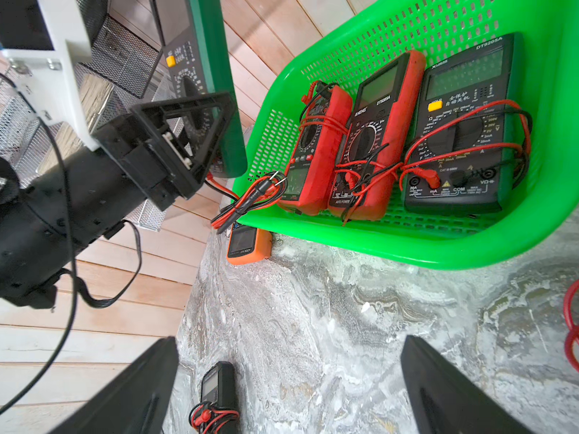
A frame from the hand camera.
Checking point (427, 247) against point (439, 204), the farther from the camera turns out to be point (439, 204).
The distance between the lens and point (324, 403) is 27.6 centimeters.
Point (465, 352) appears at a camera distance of 20.1 centimeters.
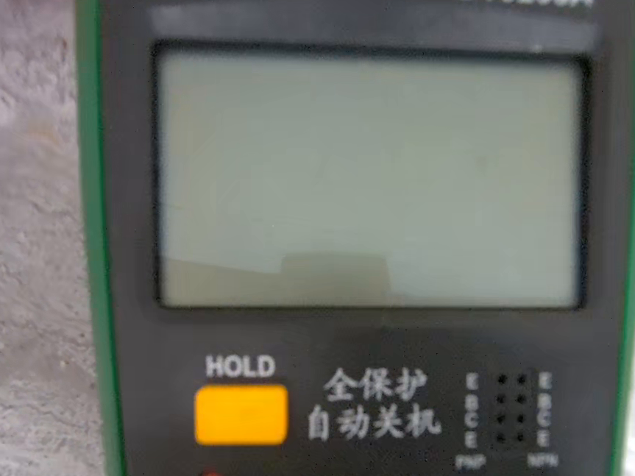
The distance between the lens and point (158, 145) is 7.5 centimeters.
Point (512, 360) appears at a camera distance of 6.9 centimeters.
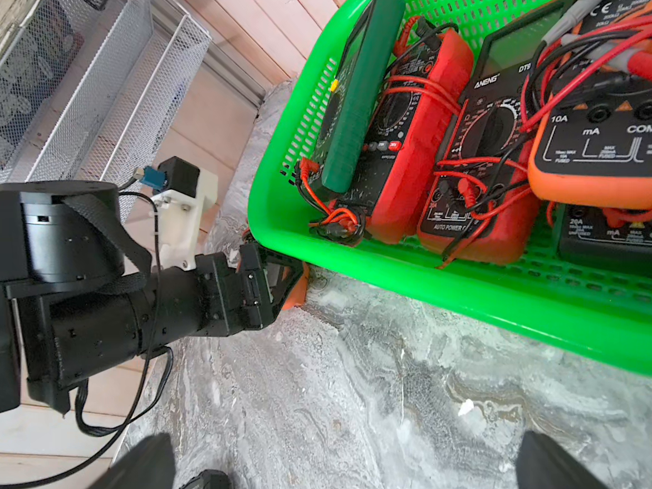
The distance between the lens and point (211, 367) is 48.9 centimeters.
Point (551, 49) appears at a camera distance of 20.3 centimeters.
